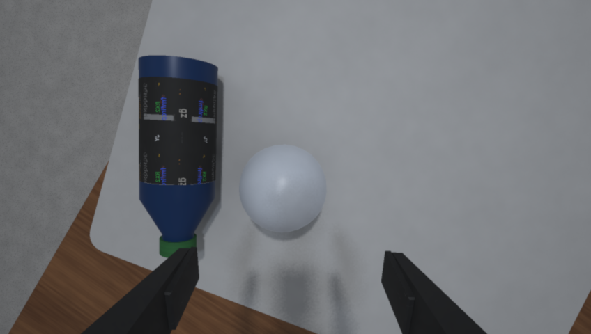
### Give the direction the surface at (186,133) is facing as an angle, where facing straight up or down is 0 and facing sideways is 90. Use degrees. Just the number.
35

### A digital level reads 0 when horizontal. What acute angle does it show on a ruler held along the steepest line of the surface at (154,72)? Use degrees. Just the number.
10

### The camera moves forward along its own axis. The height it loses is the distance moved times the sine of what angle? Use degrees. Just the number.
82

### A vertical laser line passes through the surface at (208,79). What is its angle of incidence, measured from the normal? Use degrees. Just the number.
69

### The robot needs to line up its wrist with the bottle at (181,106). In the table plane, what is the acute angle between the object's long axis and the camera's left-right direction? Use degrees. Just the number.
87

